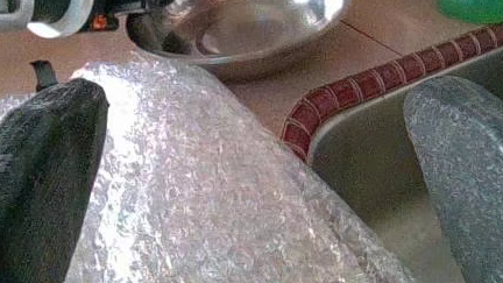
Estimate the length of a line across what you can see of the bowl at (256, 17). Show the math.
Actual size ≈ 15.0 cm
Edge pixels: (128, 33), (347, 6)
Size in the image = √((347 - 128)² + (33 - 6)²) = 221 px
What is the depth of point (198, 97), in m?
0.273
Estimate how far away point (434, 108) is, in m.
0.088
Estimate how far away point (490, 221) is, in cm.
7.2
